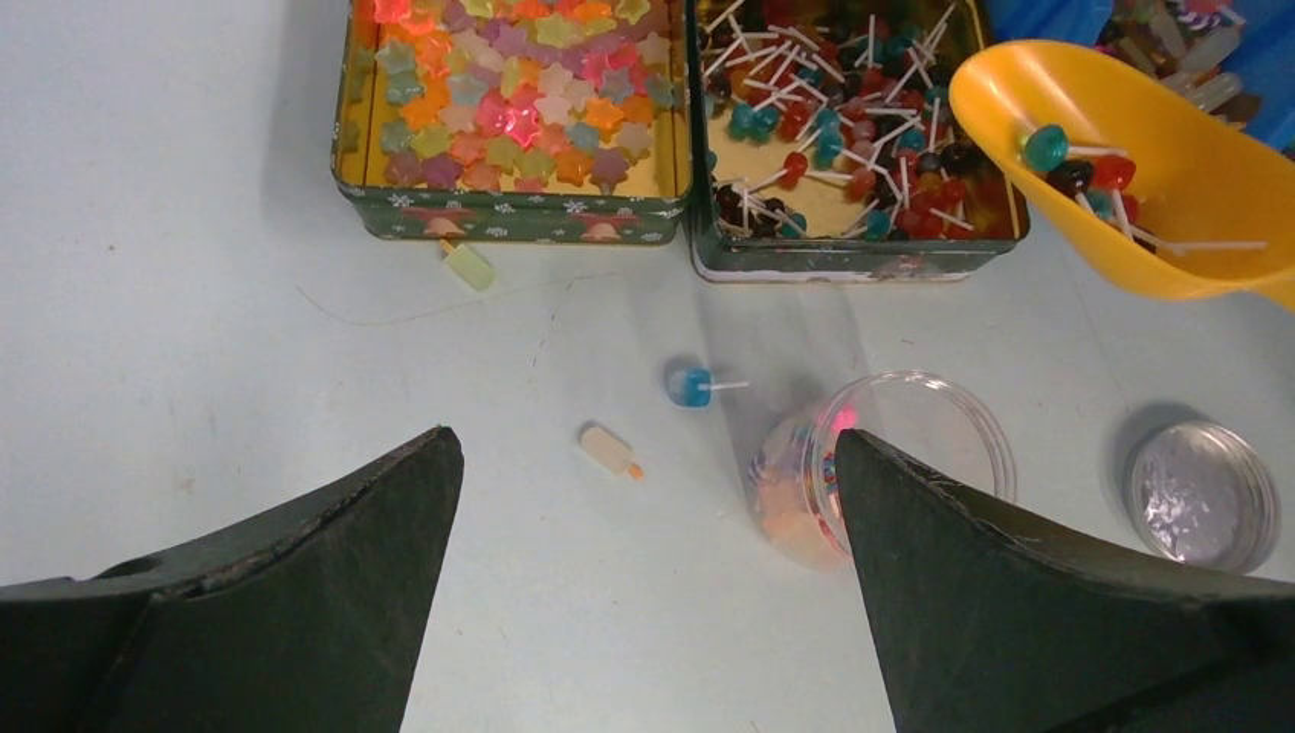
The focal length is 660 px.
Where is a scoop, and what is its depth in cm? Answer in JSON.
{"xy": [1211, 187], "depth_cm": 22.3}
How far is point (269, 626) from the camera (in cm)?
7.7
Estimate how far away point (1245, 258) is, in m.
0.213
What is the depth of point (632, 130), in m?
0.369
